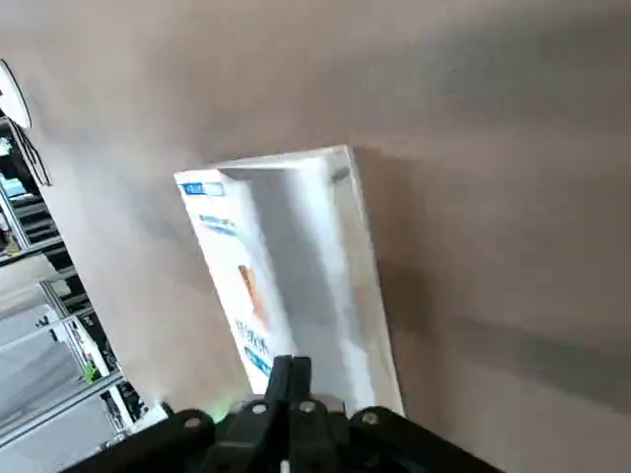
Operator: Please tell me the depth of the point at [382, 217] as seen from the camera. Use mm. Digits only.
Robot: 178
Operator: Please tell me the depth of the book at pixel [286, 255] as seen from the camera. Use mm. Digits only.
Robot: 201
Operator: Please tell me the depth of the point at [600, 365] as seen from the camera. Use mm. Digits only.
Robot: 131
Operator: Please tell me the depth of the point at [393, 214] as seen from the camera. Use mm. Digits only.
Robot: 173
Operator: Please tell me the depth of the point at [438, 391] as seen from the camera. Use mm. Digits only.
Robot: 195
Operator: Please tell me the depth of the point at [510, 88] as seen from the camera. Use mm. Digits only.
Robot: 119
